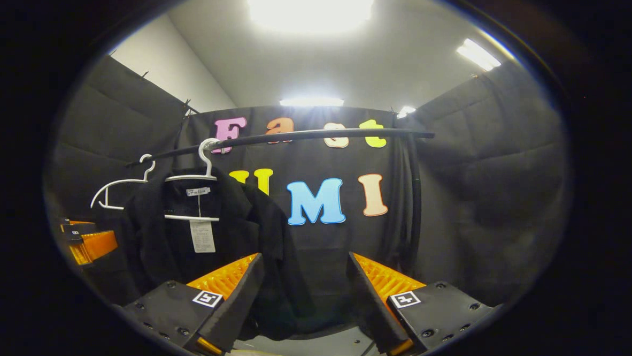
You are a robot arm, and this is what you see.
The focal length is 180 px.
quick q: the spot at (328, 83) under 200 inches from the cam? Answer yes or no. Yes
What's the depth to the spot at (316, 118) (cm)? About 122.3 centimetres.
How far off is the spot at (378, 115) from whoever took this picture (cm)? It's 122.9 centimetres away.
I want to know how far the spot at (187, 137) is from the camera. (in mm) 1057 millimetres from the camera.
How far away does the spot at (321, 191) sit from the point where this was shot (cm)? Approximately 103.5 centimetres.
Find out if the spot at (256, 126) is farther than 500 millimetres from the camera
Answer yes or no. Yes
